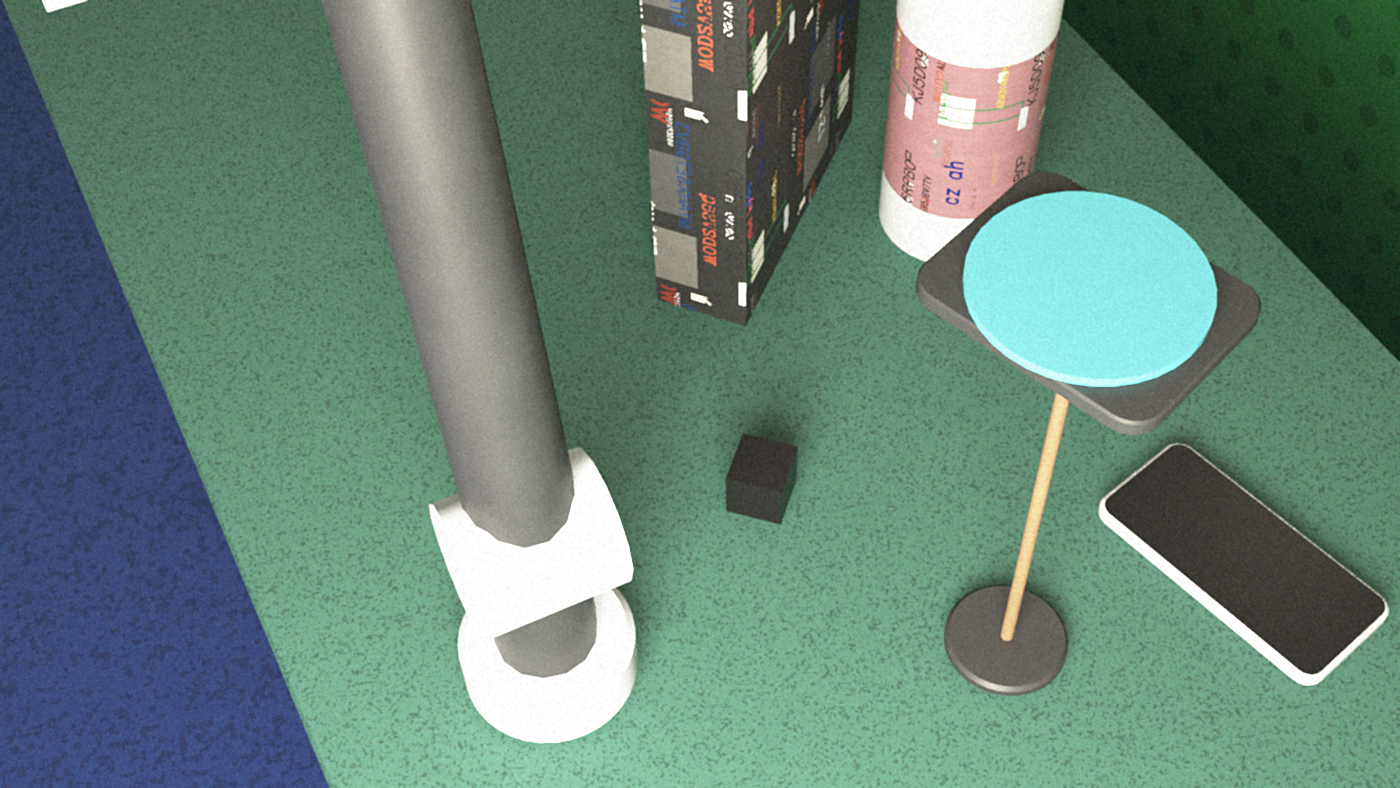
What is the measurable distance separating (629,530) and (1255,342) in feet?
1.232

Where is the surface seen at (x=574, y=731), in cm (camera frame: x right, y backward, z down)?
(-6.1, -85.8, 16.3)

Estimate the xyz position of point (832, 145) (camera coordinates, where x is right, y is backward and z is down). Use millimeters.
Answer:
(82, -1098, -154)

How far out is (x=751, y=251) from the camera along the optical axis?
3.236 feet

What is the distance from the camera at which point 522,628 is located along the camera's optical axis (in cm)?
81.3

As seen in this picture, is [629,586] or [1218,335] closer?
[1218,335]

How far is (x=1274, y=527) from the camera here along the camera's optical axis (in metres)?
0.926

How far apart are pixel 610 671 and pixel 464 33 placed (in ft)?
1.146

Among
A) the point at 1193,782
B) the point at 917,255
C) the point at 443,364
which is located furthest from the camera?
the point at 917,255

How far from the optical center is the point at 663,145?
93.6 centimetres

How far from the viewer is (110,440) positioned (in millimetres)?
2094

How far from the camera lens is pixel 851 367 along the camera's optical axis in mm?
1006

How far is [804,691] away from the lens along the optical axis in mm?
881

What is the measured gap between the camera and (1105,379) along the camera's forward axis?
0.650 metres

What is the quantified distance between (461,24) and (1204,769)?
0.506 m

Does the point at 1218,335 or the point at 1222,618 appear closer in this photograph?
the point at 1218,335

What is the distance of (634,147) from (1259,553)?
454mm
